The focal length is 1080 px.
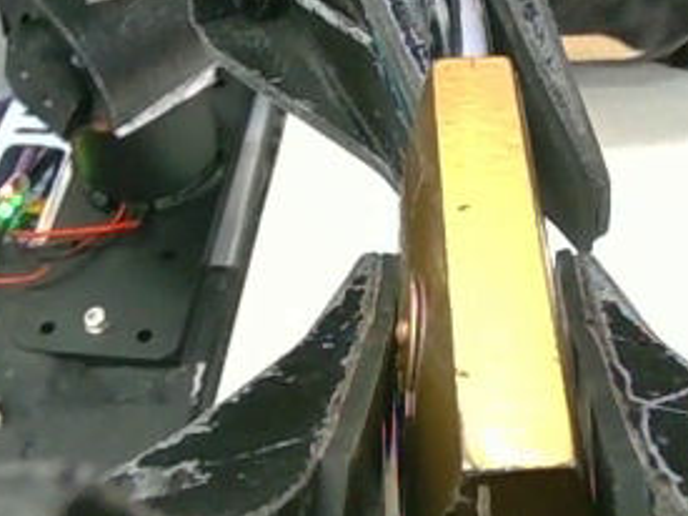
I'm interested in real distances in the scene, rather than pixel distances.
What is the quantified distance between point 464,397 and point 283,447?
1.4cm

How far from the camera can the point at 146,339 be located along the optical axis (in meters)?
0.465

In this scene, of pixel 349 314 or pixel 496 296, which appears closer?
pixel 496 296

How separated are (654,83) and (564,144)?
0.406m

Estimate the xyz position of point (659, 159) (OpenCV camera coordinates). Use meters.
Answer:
(0.151, -0.047, 0.500)

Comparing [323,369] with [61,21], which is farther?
[61,21]

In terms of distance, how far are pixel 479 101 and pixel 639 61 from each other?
0.456 metres

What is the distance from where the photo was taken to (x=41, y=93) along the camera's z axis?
419 mm

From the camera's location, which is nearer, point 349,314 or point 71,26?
point 349,314

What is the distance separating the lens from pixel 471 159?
0.103m

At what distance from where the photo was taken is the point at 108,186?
0.483 m

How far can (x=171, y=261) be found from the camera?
480mm

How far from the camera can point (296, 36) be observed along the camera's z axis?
0.616 ft

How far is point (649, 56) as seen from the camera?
1.627ft

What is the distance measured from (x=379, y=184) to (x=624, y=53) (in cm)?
13.0

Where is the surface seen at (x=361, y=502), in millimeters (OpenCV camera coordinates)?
(2, 20, 93)

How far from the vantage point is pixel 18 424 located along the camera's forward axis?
45.0 centimetres

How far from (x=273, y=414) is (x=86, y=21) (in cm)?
31.9

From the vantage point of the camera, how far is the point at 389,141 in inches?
6.58

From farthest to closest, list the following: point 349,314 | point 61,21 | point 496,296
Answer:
point 61,21
point 349,314
point 496,296

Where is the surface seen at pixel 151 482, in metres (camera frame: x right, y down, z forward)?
(-0.012, 0.015, 0.077)

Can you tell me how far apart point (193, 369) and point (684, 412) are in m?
0.384

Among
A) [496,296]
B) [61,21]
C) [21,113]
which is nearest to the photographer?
[496,296]
